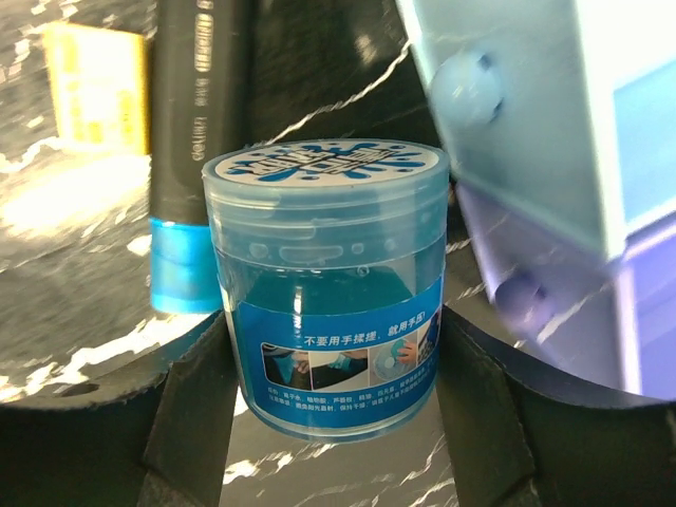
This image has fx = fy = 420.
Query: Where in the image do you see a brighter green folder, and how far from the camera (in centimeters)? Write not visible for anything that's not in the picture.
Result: not visible
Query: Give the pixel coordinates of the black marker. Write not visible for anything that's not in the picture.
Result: column 201, row 106
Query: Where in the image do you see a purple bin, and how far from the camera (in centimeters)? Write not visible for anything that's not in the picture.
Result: column 592, row 317, 10.2 cm
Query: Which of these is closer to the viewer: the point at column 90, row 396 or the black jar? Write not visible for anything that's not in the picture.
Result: not visible
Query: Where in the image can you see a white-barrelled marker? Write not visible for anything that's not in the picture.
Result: not visible
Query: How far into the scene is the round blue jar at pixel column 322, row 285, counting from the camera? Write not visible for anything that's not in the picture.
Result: 9.0 cm.
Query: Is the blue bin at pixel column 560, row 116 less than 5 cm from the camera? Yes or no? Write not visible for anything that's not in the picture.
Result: No.
